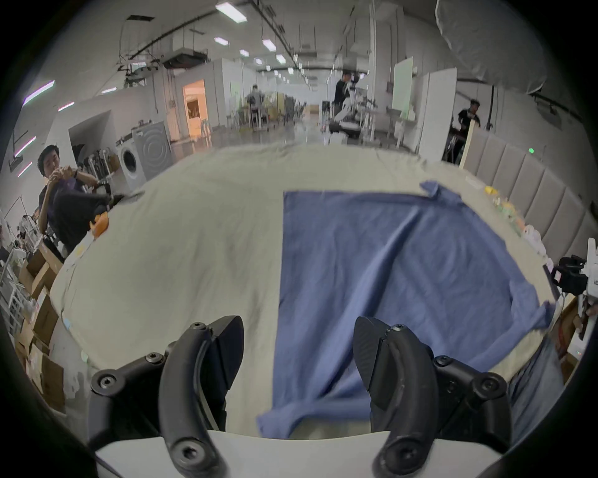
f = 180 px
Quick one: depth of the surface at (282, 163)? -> It's roughly 0.626 m from the lens.
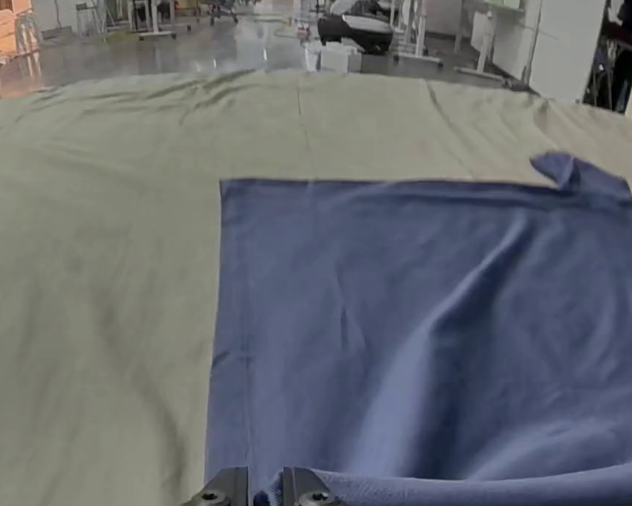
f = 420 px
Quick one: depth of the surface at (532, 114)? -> It's roughly 0.888 m from the lens.
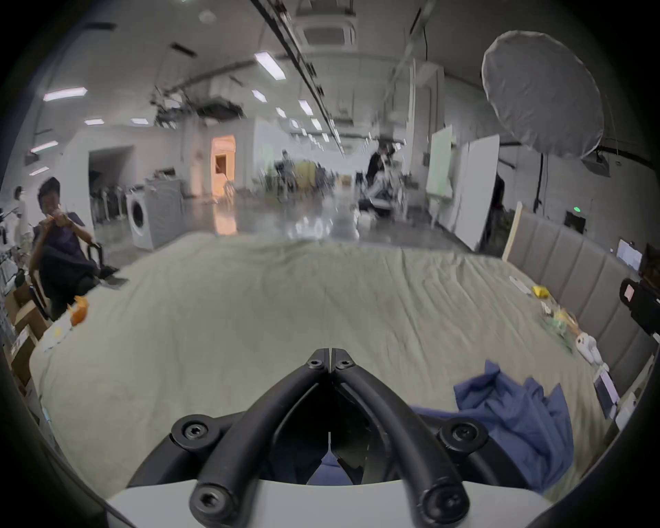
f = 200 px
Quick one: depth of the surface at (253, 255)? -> It's roughly 0.729 m from the lens.
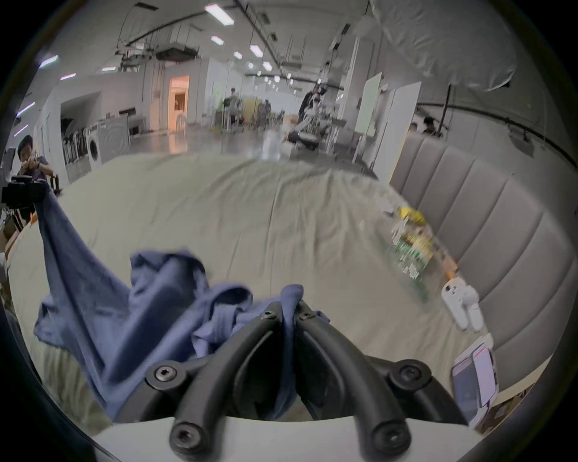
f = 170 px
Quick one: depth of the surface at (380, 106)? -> It's roughly 2.681 m from the lens.
